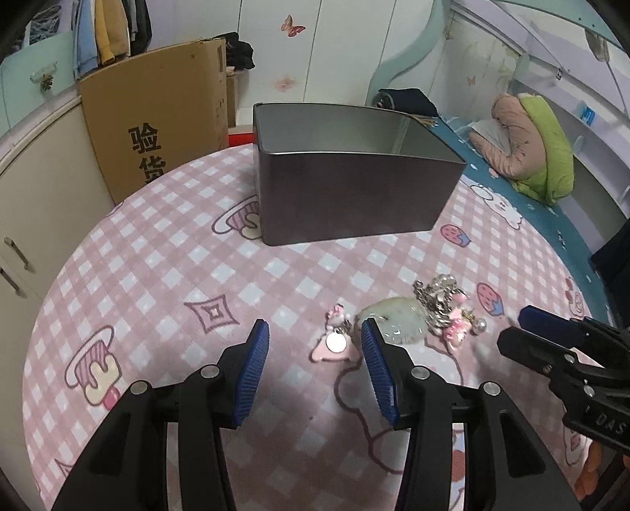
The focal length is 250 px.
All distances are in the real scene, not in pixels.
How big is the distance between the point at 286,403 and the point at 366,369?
0.046 meters

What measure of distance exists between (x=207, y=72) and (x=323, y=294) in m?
0.712

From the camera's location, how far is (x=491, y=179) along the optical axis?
99.7 centimetres

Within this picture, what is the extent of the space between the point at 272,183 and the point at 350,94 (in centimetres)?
151.0

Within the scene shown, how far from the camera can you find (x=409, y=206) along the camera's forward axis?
16.9 cm

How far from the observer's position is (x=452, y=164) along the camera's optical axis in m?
0.145

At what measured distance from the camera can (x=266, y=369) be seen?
4.57 inches

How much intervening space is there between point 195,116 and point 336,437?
0.793m

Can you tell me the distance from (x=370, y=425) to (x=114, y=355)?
0.486 ft

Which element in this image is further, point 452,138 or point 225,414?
point 452,138

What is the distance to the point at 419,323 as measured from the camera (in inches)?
5.47

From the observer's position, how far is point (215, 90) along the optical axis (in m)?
0.607

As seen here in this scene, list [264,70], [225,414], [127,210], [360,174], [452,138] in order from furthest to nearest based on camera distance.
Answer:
1. [452,138]
2. [264,70]
3. [127,210]
4. [360,174]
5. [225,414]

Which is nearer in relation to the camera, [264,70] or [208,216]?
[208,216]

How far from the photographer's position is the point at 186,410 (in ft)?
0.180

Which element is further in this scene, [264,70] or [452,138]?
[452,138]

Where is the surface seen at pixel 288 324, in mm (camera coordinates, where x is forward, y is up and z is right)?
(134, -38, -15)

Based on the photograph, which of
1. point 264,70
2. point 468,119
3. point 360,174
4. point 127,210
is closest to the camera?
point 360,174

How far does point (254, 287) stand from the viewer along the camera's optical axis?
14.6cm

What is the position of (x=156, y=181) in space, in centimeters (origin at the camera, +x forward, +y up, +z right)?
(20.5, 7.5, -15.8)

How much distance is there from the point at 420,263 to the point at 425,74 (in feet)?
5.450

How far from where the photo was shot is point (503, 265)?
0.613 feet

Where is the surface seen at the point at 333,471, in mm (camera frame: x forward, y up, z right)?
(85, -102, 8)
